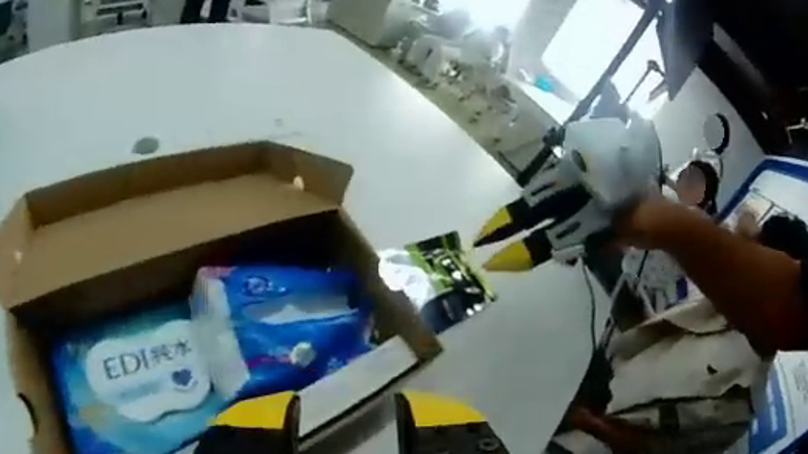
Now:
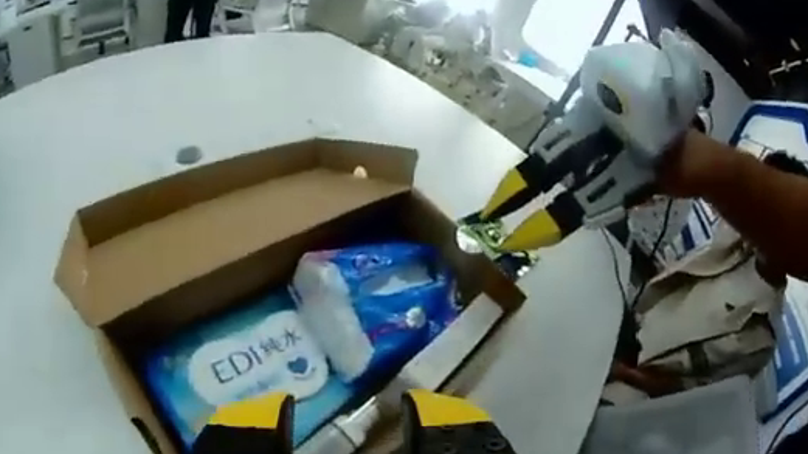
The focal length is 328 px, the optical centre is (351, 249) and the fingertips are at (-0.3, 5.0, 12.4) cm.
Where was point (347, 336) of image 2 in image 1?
[225, 358]
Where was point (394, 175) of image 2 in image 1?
[326, 191]
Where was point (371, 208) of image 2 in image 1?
[292, 224]
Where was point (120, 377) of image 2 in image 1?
[20, 360]
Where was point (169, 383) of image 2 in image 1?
[69, 372]
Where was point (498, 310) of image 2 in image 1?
[410, 358]
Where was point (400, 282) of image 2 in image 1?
[297, 312]
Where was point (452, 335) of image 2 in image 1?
[345, 377]
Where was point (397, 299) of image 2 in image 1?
[286, 331]
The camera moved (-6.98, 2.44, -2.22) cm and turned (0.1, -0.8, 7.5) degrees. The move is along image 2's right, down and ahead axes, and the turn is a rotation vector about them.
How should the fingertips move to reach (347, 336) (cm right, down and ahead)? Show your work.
Same point in image 1: (225, 358)
Lens distortion: too large to triangulate
Estimated depth ≈ 22.4 cm
Right of the camera ≈ -0.3 cm
Down from the camera ≈ 6.1 cm
Offset = (right, down, depth) - fingertips = (-0.3, 6.1, 22.4) - (-0.3, 5.0, 12.4) = (0.0, 1.1, 10.0) cm
If I closed now, would that point be between the fingertips? no
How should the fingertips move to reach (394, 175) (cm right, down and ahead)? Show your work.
Same point in image 1: (326, 191)
Lens distortion: small
With the camera's turn undone = (326, 191) rotated by (-0.1, 0.8, -7.5) degrees = (323, 195)
Parallax in x = 323 - 394 = -71 px
Pixels from centre = 323 - 351 = -28 px
Depth = (focal length · move right - pixels from centre · move ahead) / parallax = (328 · (-6.98) - (-28) · (-2.22)) / (-71) = (-2289.44 - 62.16) / (-71) = -2351.6 / (-71) = 33.1 cm
Right of the camera = (x - centre x) · depth / focal length = (394 - 351) · 33.1 / 328 = 4.3 cm
Down from the camera = (y - centre y) · depth / focal length = (175 - 249) · 33.1 / 328 = -7.5 cm
Offset = (right, down, depth) - fingertips = (4.3, -7.5, 33.1) - (-0.3, 5.0, 12.4) = (4.6, -12.5, 20.7) cm
If I closed now, would that point be between the fingertips? no
